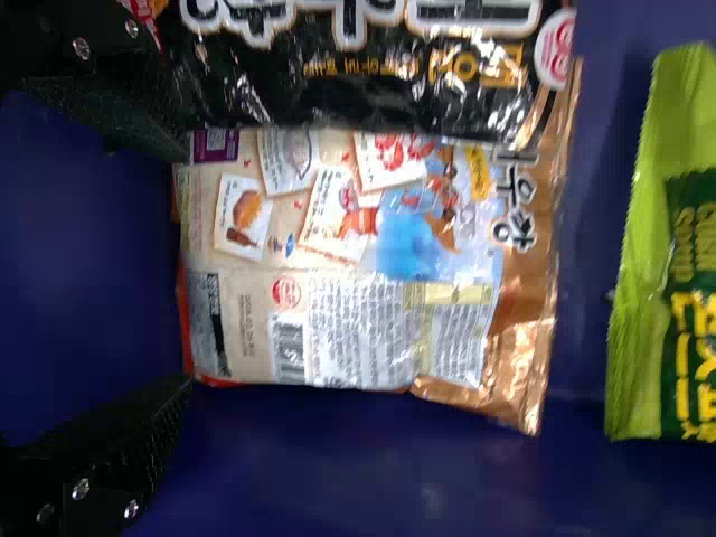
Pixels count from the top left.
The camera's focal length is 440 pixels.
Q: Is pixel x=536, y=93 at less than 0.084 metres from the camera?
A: No
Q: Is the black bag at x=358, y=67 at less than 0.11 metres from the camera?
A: No
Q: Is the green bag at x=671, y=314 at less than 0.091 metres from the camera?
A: No
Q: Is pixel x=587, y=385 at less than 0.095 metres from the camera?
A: No
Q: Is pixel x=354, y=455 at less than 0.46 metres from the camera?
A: Yes
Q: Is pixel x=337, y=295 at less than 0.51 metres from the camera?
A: Yes
